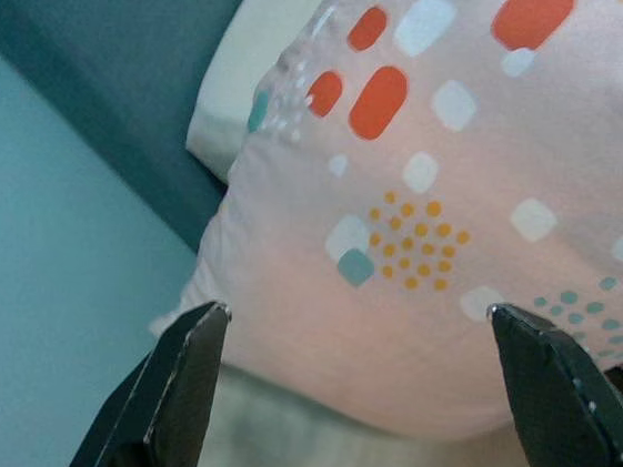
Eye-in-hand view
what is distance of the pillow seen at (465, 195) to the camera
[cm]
21.1 cm
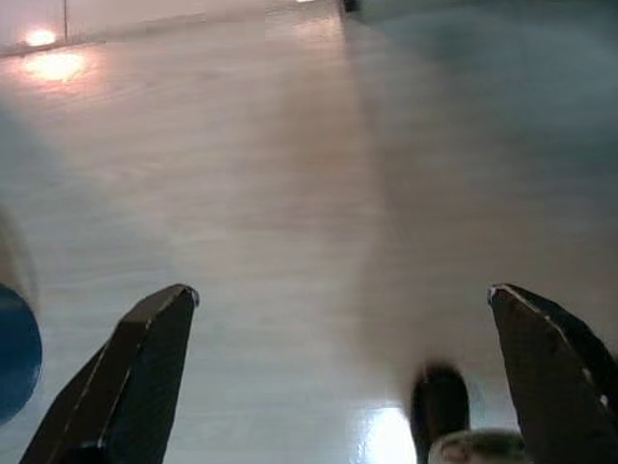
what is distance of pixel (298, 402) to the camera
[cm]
63.2 cm
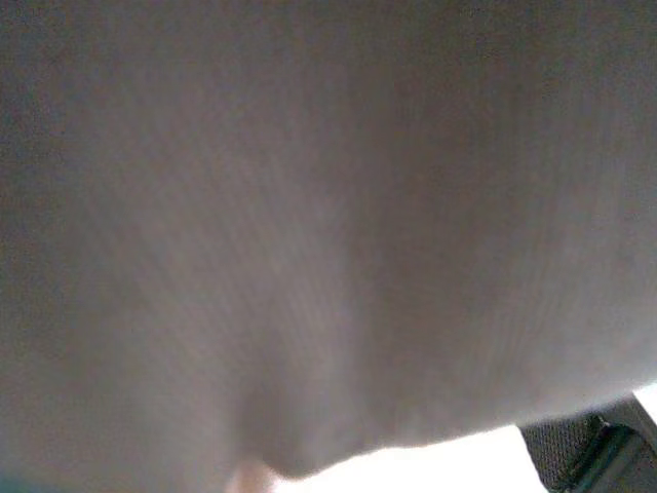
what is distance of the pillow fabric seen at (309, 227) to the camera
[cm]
7.9 cm
